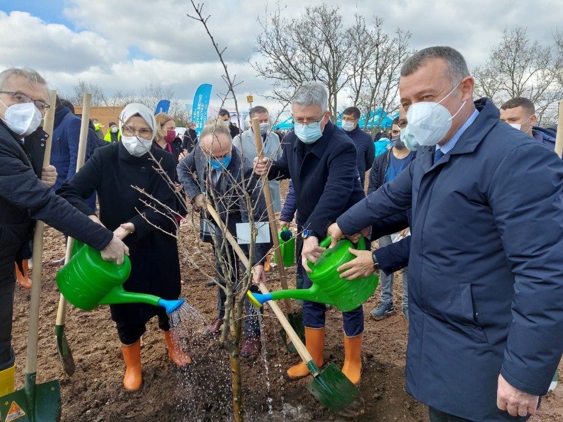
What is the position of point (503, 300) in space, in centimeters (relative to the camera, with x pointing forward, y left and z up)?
(129, -78, -32)

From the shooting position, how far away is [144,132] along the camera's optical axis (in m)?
2.59

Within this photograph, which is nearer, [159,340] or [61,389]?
[61,389]

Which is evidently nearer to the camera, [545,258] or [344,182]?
[545,258]

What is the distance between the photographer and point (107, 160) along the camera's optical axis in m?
2.63

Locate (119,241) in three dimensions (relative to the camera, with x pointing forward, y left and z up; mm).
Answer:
(2287, 1011, -191)

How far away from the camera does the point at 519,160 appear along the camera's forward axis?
1184mm

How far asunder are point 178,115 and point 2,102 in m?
31.5

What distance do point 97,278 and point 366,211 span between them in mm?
1675

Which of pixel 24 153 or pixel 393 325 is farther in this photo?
pixel 393 325

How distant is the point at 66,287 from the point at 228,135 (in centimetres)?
167

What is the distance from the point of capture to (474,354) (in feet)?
4.51

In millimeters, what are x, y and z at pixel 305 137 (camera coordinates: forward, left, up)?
(2658, -177, 536)

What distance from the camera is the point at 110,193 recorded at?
2656 mm

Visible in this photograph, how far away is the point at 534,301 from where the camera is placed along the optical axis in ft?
3.75

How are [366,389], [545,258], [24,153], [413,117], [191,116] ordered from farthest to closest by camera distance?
[191,116] > [366,389] > [24,153] > [413,117] > [545,258]

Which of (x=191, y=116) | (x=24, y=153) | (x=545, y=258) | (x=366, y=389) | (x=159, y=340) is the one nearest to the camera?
(x=545, y=258)

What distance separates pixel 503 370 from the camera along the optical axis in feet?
4.09

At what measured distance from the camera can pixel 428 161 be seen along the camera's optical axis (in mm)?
1563

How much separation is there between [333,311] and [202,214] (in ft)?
6.17

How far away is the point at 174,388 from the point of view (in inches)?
114

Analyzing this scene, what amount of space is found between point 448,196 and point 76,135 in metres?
4.59

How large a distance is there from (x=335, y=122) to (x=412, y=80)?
10.6 m
